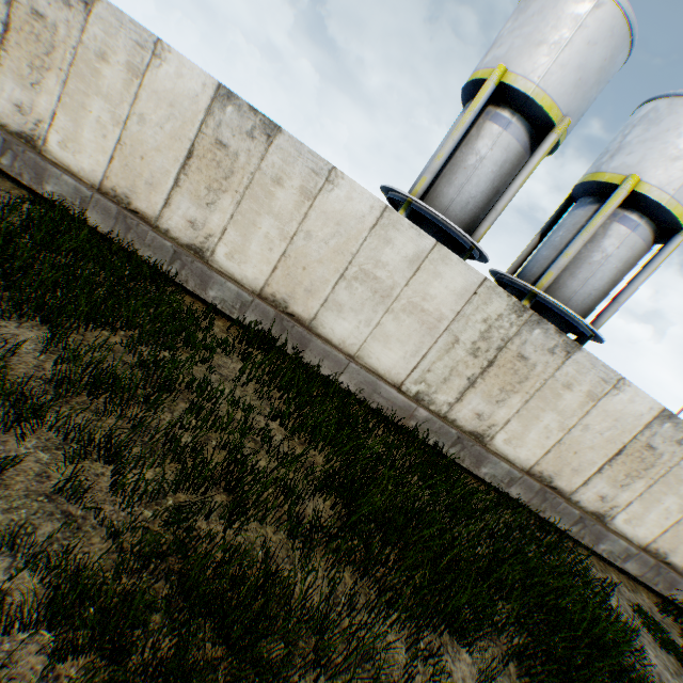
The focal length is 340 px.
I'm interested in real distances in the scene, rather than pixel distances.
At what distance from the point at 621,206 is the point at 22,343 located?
1647 cm

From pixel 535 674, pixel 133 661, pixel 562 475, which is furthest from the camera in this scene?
pixel 562 475

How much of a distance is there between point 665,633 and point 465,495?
5.29 m

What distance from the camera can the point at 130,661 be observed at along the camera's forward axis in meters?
2.04

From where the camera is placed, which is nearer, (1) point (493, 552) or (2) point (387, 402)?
(1) point (493, 552)

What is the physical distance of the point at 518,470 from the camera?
795 centimetres

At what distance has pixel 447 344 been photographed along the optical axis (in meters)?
7.22

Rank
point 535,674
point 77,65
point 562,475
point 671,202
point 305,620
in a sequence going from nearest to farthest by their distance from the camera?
point 305,620 < point 535,674 < point 77,65 < point 562,475 < point 671,202

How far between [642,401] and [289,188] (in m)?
8.61

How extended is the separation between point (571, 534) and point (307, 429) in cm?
751

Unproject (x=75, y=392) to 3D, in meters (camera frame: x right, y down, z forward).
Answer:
(-2.76, 0.53, 3.54)

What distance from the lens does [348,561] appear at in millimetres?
3799

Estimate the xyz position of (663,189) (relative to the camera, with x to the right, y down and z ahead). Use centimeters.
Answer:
(1058, -500, 1123)

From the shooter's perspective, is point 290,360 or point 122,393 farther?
point 290,360

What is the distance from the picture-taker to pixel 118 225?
6.89 meters

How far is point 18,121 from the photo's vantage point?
21.3 feet

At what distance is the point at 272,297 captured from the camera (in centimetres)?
716

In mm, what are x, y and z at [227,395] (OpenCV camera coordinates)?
(-1660, 787, 4988)

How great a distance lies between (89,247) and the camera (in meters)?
5.97

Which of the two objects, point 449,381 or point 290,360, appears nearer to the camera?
point 290,360

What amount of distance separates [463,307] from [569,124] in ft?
29.7

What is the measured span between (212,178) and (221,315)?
2716 mm

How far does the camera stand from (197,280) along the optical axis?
7113mm
